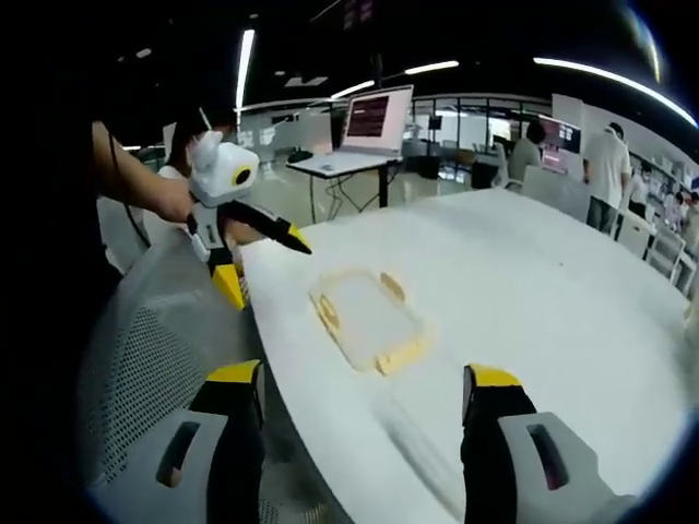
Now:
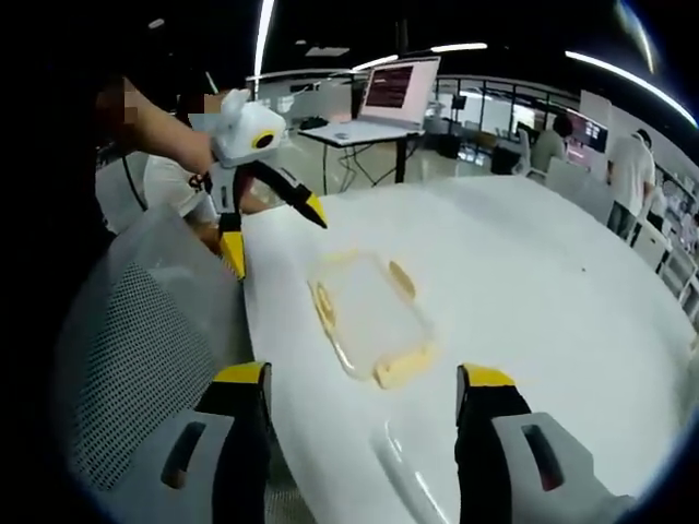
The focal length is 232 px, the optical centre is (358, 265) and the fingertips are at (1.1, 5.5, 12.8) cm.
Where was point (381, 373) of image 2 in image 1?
[383, 364]
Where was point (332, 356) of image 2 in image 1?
[338, 354]
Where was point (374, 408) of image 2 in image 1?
[378, 392]
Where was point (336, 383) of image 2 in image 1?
[343, 376]
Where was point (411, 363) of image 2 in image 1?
[408, 353]
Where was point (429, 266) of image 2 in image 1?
[416, 275]
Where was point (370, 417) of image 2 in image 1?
[376, 400]
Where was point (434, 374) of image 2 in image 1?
[430, 361]
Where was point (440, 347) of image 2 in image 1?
[432, 339]
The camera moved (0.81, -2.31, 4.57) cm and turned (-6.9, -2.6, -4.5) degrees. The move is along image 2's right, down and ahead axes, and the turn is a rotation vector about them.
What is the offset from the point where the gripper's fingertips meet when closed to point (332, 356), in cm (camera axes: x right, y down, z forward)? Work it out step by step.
Same point in image 1: (338, 354)
Lens distortion: small
Without the rotation = (338, 354) rotated by (6.9, 2.6, 4.5) degrees = (344, 322)
Shift in y = 322 - 356 = -34 px
Pixels from centre = 322 - 265 = 57 px
Depth = (focal length * move down - pixels from centre * move ahead) / shift = (232 * (-2.31) - 57 * 4.57) / (-34) = (-535.92 - 260.49) / (-34) = -796.41 / (-34) = 23.4 cm
Right of the camera ≈ -2.8 cm
Down from the camera ≈ 9.8 cm
Offset = (right, down, depth) - fingertips = (-2.8, 9.8, 23.4) - (1.1, 5.5, 12.8) = (-3.9, 4.3, 10.6) cm
Would closing now pinch that exact spot? no
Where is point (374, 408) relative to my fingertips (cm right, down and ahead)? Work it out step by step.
Same point in image 1: (378, 392)
Lens distortion: too large to triangulate
Depth by eye ≈ 18.1 cm
Right of the camera ≈ 1.4 cm
Down from the camera ≈ 13.0 cm
Offset = (right, down, depth) - fingertips = (1.4, 13.0, 18.1) - (1.1, 5.5, 12.8) = (0.3, 7.5, 5.3) cm
Would closing now pinch that exact spot? no
